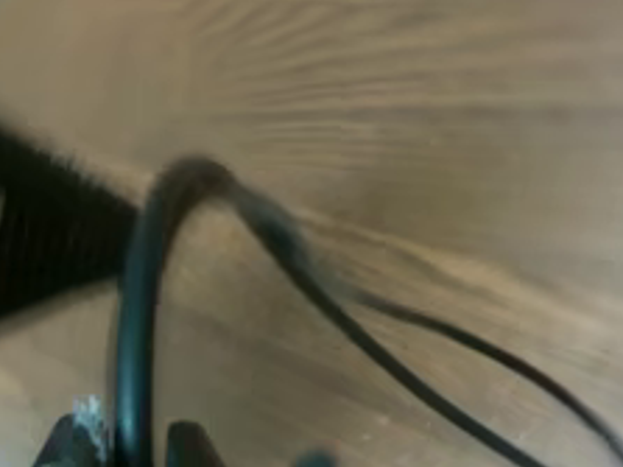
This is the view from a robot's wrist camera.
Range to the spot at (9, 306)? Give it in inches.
9.4 in
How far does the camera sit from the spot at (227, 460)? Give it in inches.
19.2 in
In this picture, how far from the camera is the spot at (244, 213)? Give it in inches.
20.7 in
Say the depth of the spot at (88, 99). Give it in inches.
25.1 in
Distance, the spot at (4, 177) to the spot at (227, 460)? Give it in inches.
11.5 in
